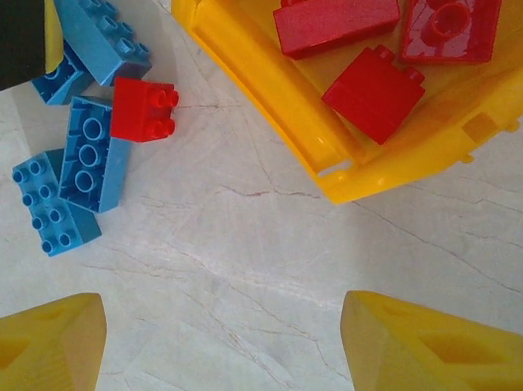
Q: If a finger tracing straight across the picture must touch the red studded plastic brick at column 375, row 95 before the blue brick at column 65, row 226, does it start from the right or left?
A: Right.
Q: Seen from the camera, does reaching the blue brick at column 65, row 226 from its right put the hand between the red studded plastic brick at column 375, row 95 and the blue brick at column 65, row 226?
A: Yes.
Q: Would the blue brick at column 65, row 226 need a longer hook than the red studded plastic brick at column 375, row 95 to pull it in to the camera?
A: Yes.
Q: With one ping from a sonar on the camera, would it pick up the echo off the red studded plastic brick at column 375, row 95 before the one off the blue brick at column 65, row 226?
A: Yes.
